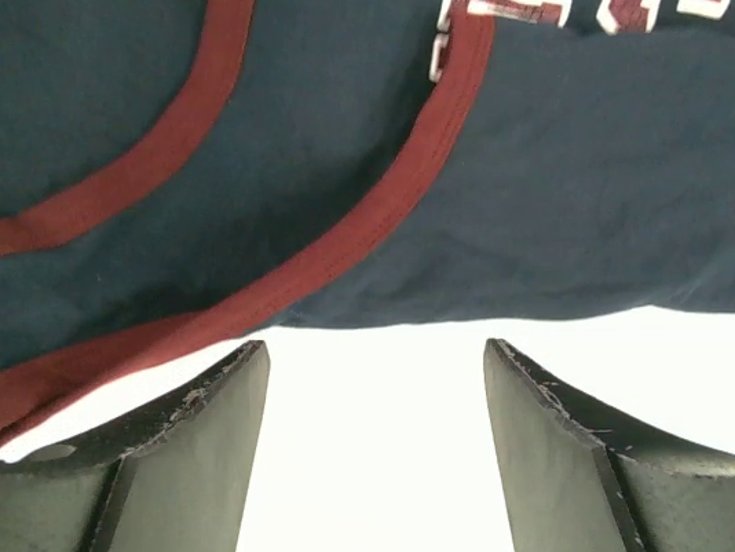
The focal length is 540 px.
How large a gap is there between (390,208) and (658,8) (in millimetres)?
149

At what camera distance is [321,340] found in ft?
0.769

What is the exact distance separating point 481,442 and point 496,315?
66 millimetres

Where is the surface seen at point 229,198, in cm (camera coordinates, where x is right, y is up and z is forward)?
(-5.3, 3.0, 20.9)

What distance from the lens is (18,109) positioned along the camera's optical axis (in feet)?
0.624

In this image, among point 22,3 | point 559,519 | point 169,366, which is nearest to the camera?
point 559,519

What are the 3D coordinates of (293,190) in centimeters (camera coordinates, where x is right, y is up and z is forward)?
(-2.9, 3.3, 21.3)

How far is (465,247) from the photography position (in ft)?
0.744

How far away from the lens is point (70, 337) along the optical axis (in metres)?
0.207

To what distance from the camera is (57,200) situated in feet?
0.653

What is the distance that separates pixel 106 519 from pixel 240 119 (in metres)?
0.169

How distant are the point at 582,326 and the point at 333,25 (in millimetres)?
173

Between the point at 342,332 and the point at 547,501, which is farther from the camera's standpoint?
the point at 342,332

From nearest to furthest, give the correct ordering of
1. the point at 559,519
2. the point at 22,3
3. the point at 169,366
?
the point at 559,519 < the point at 22,3 < the point at 169,366

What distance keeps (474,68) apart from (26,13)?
0.159 meters

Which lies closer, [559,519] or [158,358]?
[559,519]

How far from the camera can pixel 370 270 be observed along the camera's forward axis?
0.219 metres

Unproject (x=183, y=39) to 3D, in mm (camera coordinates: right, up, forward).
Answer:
(-67, 86, 199)

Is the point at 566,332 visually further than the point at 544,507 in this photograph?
Yes

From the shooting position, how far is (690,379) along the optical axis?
0.274 meters

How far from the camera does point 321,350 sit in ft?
0.772

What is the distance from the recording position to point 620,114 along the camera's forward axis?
0.235 m

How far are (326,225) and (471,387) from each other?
0.104m
